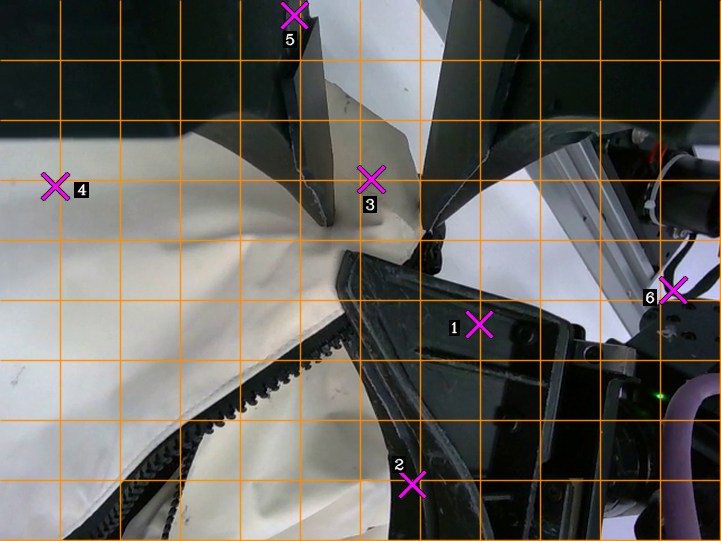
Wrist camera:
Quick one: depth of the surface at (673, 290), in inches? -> 19.3 inches
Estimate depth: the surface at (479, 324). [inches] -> 5.6 inches
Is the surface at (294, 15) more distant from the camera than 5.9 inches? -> no
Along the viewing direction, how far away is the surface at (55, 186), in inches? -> 7.1 inches
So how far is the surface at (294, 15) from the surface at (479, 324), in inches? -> 4.1 inches
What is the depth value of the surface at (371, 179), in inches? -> 6.2 inches
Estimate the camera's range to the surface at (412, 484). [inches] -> 6.0 inches
